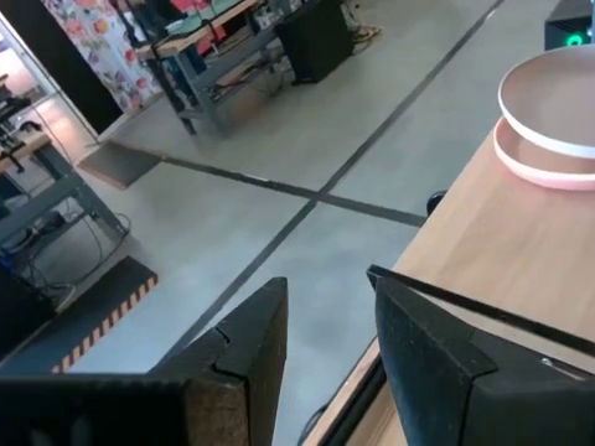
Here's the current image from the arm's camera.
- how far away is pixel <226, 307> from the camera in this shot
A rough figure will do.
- 2.0 metres
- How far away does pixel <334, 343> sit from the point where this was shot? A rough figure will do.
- 1.6 metres
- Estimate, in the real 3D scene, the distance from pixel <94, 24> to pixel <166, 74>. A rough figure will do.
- 2.0 metres
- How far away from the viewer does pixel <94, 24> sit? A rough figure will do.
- 4.8 metres
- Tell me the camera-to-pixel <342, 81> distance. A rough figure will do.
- 3.6 metres
